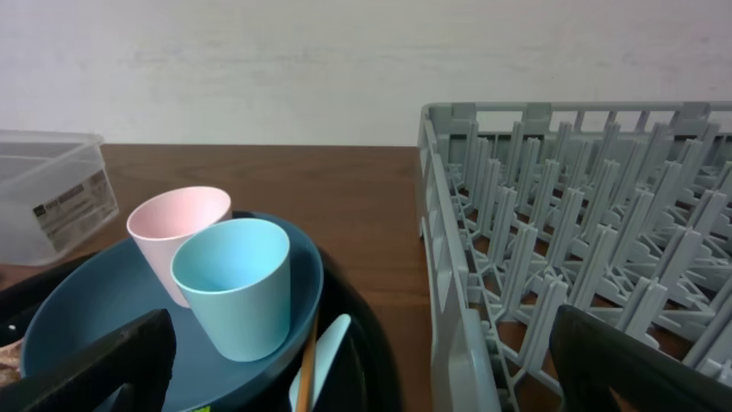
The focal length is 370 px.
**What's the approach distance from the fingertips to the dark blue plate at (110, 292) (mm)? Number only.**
169

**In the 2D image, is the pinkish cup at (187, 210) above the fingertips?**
Yes.

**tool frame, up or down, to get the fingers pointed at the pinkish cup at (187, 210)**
down

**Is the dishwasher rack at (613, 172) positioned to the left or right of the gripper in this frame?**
right

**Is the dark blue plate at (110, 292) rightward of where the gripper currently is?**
No.

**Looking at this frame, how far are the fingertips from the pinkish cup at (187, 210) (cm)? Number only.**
26.1

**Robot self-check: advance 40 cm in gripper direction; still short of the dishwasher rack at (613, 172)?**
No.

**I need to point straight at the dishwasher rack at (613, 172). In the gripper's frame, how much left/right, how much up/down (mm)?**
right: 221; down: 38

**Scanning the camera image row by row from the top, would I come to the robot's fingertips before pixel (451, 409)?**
Yes.

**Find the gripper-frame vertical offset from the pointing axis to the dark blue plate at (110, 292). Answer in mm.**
down: 118

